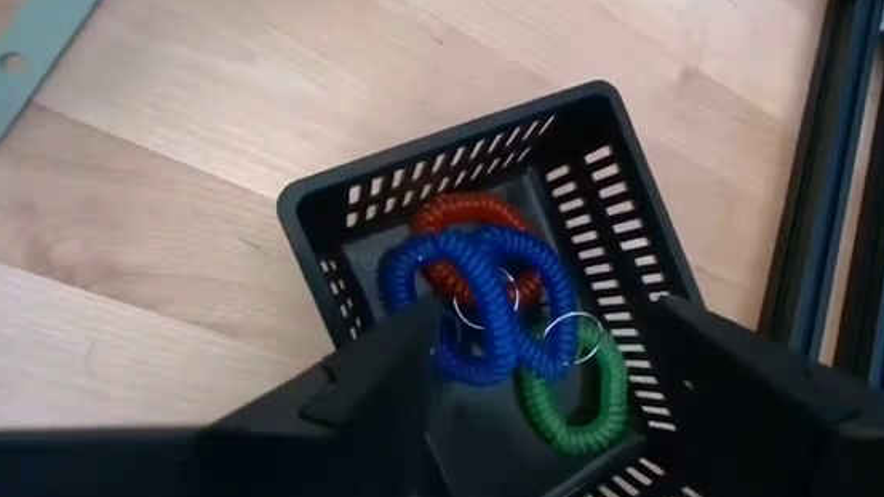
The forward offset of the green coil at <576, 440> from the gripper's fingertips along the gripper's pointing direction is 63 millimeters.
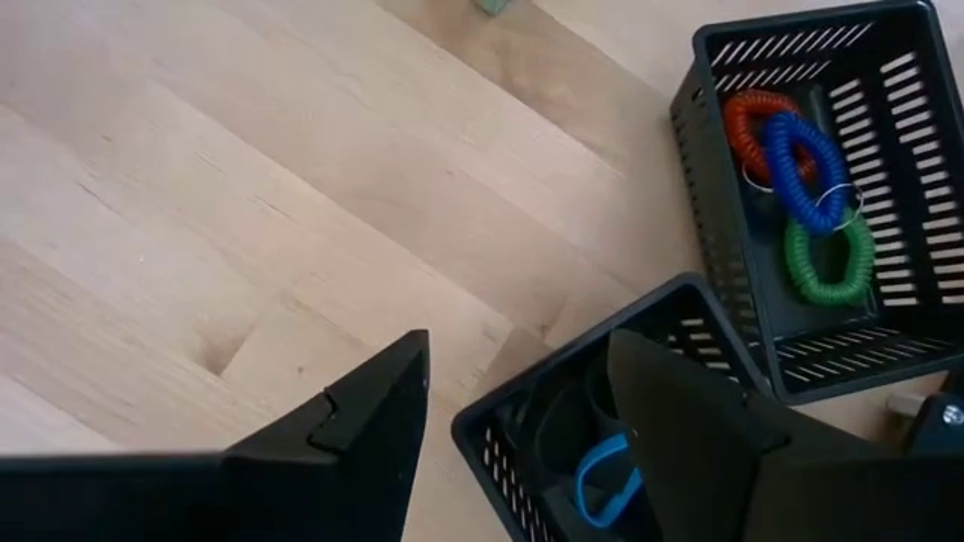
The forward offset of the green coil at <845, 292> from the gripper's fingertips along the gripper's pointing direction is 123 millimeters.
